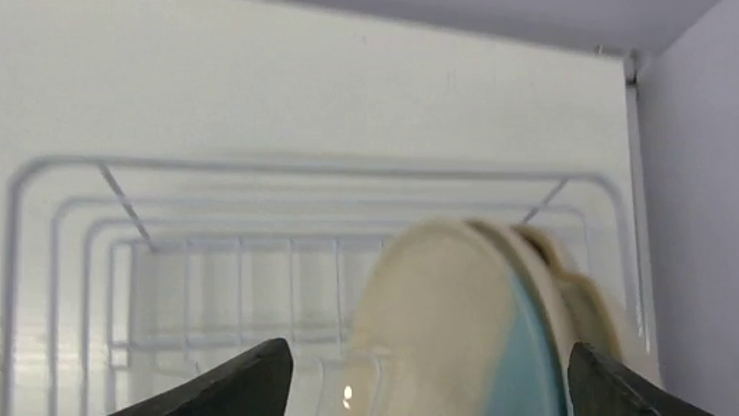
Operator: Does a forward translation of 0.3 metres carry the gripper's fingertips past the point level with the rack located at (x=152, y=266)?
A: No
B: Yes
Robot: B
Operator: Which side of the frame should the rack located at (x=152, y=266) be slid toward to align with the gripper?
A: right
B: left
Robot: A
